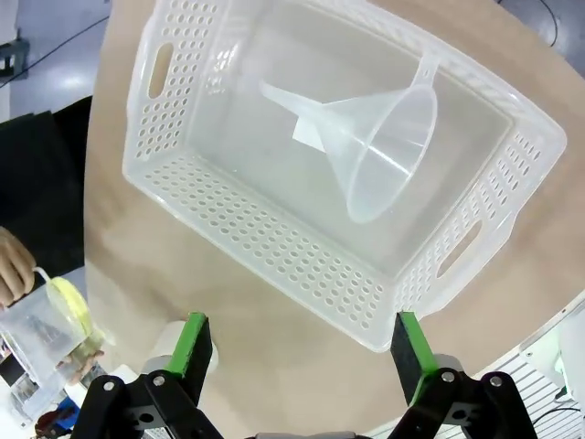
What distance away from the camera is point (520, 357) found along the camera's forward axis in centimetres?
42.6

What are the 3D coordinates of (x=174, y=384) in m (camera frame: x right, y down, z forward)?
(-0.036, 0.047, 0.086)

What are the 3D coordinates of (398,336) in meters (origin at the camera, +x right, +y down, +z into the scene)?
(0.042, 0.044, 0.124)

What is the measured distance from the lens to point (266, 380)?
479 mm

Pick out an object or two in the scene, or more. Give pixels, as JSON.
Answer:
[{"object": "clear funnel", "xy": [385, 150]}]

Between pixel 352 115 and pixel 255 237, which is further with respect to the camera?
pixel 255 237

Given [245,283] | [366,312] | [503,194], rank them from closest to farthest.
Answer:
1. [503,194]
2. [366,312]
3. [245,283]

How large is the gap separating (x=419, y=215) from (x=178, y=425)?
0.804ft

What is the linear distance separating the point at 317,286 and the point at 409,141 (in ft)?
0.459

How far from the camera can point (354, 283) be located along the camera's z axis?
0.293 metres

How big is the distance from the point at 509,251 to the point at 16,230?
2.250 feet

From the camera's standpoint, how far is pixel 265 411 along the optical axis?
1.758 ft

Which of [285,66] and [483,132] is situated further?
[285,66]

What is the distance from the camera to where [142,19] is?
29.0cm

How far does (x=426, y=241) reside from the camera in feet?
0.902

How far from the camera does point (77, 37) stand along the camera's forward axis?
4.732ft

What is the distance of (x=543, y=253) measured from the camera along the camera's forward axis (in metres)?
0.230

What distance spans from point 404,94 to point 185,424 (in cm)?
24.4
